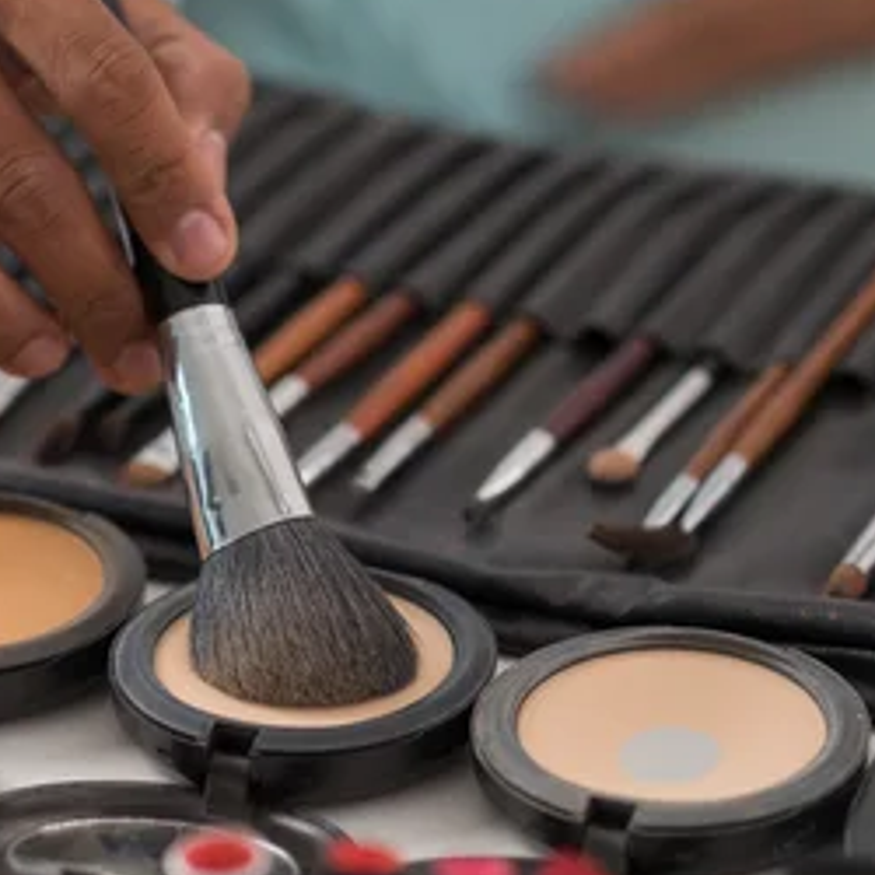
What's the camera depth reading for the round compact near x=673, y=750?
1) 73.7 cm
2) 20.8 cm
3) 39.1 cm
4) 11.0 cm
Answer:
1
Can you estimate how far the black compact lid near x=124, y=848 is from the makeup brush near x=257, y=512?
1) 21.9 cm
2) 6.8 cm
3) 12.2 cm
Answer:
2
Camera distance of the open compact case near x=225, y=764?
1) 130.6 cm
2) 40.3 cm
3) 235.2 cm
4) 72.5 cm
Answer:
4
